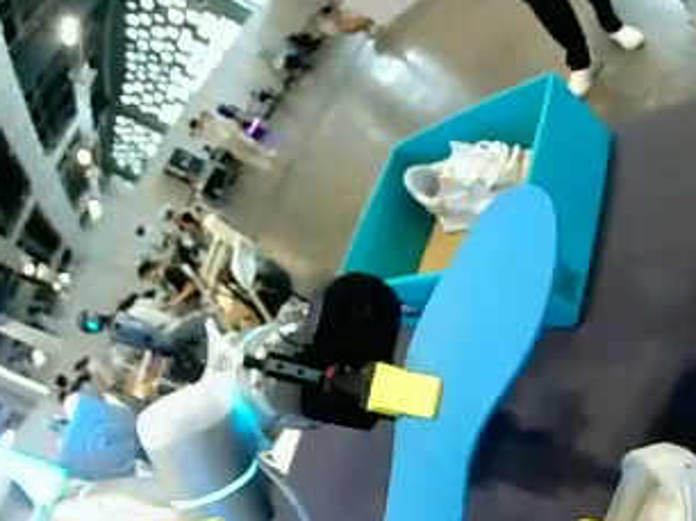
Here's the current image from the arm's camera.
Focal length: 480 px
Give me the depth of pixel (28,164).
Around 6266 mm
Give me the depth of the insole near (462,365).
Around 234 mm
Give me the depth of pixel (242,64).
Around 6836 mm
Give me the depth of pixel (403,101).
Around 3839 mm
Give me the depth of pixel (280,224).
Around 4926 mm
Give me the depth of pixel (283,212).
Around 5046 mm
